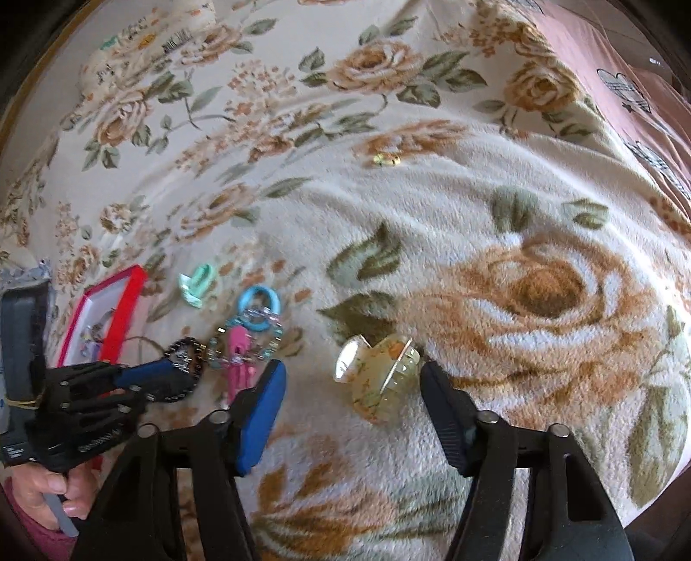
Is the surface at [247, 274] less than 100 millimetres away from where the picture was taken? (Y/N) N.
Is the red tray near [125, 302] less than 100 millimetres away from where the picture was taken? (Y/N) N.
Is the surface at [141, 335] less than 100 millimetres away from where the picture was taken? (Y/N) N.
Is the surface at [457, 430] less than 40 millimetres away from where the picture was taken? (Y/N) N.
Is the surface at [157, 274] less than 530 millimetres away from where the picture was taken? (Y/N) Y.
Is the surface at [160, 330] less than 160 millimetres away from where the picture was taken? (Y/N) N.
What is the true 3D distance from the surface at [157, 274] to the surface at [457, 430] in mm? 371 millimetres.
Please determine whether the surface at [354, 161] is closer to the camera than the surface at [353, 375]. (Y/N) N.
